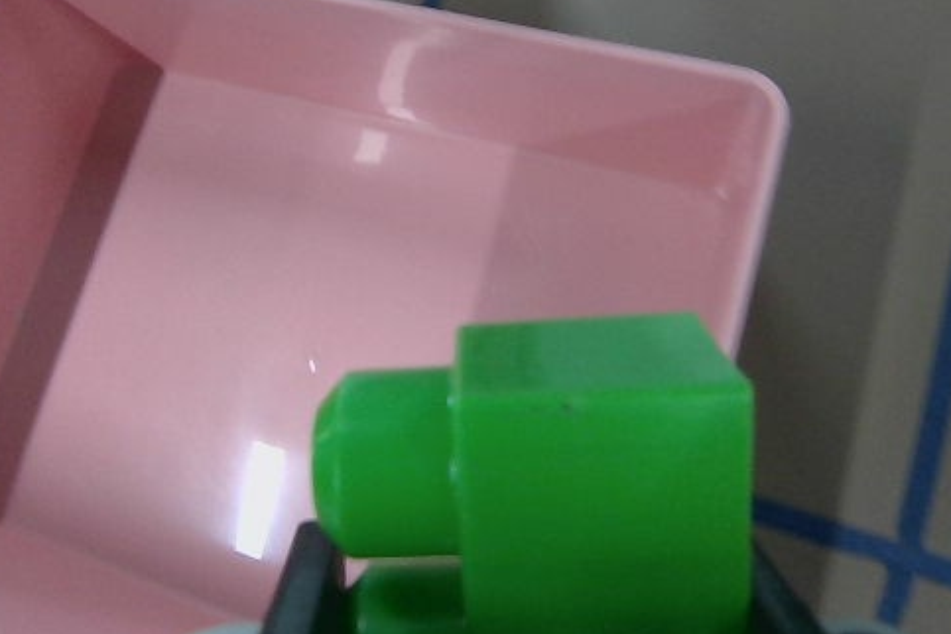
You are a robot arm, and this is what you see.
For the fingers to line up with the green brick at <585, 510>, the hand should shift six millimetres right.
